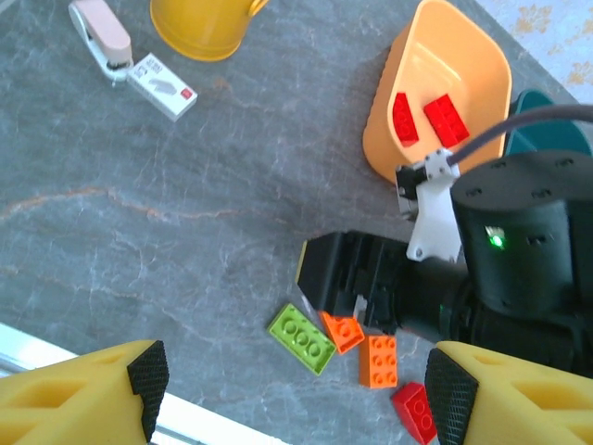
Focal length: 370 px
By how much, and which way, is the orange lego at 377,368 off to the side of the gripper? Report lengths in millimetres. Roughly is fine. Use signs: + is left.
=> -79
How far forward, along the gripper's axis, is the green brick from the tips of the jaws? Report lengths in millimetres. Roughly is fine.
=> 189
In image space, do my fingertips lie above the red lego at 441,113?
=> no
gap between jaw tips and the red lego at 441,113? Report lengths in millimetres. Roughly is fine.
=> 449
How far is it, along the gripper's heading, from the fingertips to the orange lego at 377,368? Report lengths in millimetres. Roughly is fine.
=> 187
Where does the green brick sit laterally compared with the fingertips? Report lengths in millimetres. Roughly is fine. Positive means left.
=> 5
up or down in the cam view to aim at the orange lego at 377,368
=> down
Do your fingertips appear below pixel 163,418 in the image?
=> no
